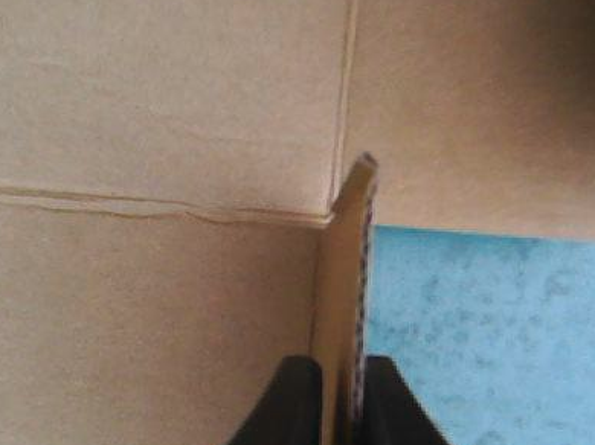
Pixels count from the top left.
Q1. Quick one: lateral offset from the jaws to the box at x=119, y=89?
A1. Left: 5.5 centimetres.

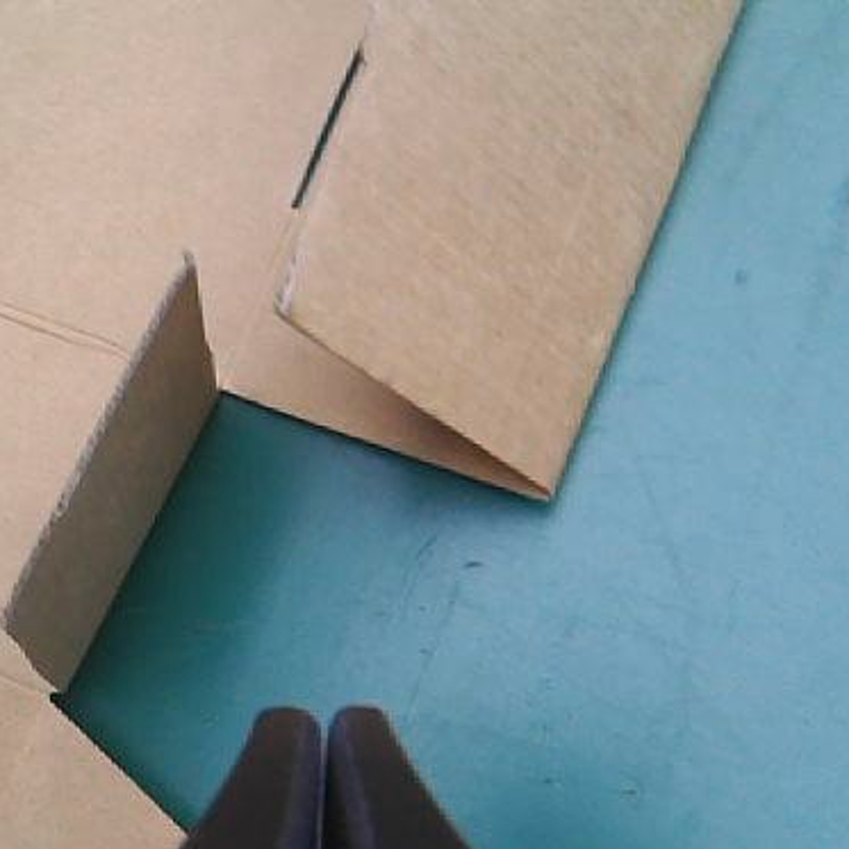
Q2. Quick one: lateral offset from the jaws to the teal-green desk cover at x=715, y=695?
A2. Right: 10.0 centimetres.

